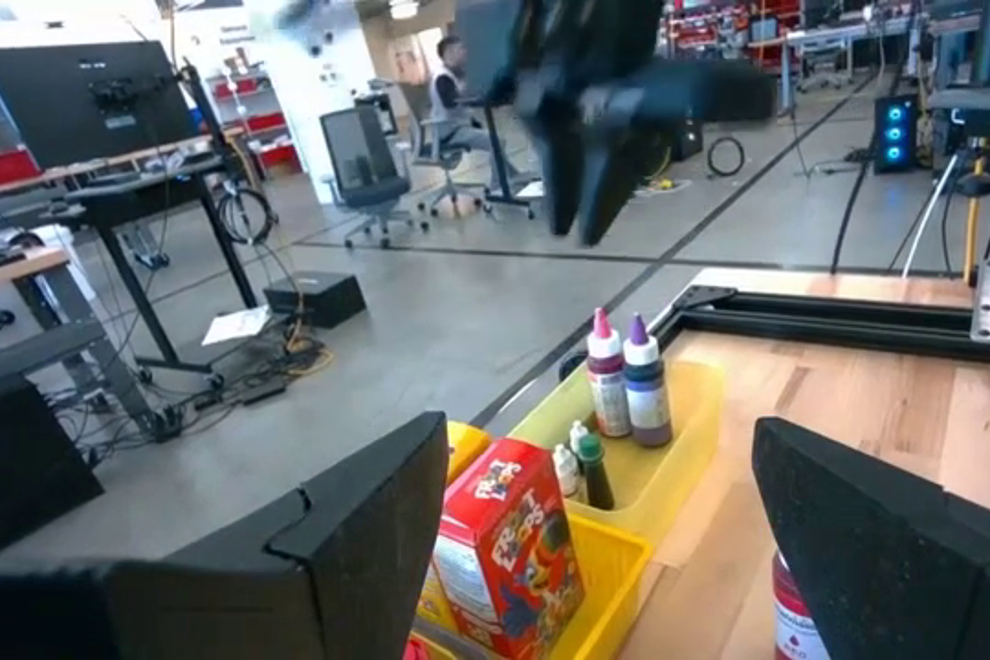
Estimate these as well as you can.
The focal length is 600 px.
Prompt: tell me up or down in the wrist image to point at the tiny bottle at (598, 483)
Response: Down

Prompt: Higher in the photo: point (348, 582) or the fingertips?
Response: The fingertips

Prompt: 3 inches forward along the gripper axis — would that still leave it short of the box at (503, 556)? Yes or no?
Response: Yes

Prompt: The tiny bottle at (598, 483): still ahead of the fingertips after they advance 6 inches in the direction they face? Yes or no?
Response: Yes

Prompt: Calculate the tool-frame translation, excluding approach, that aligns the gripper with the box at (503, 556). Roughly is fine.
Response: 1 inch to the left and 6 inches down

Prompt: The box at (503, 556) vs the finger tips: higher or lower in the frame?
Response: Lower

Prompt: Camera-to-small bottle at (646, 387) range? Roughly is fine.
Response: 19 inches

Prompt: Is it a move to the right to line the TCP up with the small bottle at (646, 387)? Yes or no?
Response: Yes

